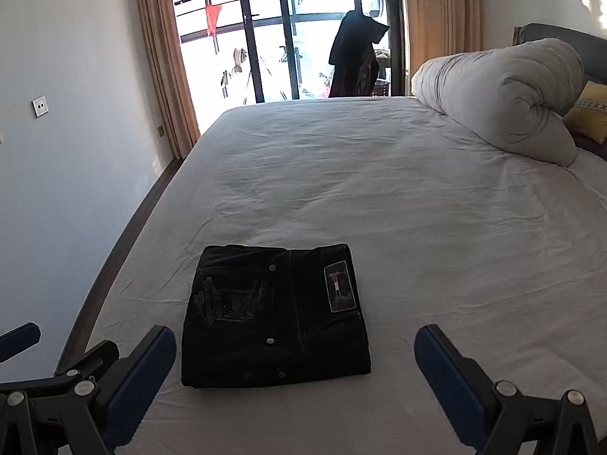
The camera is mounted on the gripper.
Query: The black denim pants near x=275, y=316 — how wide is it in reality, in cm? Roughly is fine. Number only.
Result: 25
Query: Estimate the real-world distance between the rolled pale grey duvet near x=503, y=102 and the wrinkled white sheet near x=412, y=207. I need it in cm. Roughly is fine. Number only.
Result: 54
